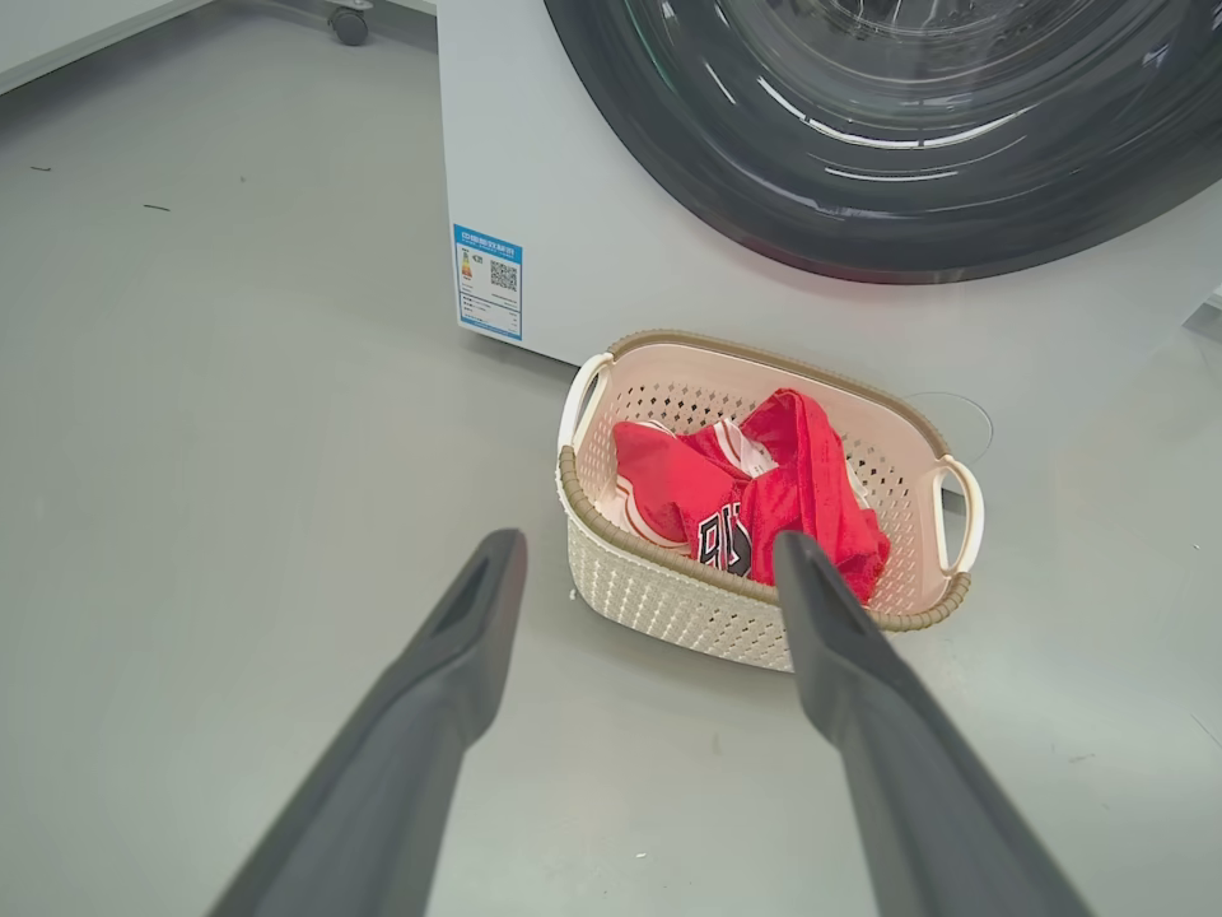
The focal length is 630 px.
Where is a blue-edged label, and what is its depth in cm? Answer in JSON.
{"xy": [488, 256], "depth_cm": 57.8}
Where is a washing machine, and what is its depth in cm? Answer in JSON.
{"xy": [923, 192], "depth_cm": 42.2}
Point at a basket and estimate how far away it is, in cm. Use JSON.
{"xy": [686, 380], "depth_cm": 52.5}
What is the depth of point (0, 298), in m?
0.501
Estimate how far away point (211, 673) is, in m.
0.386
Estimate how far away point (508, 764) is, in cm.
40.3
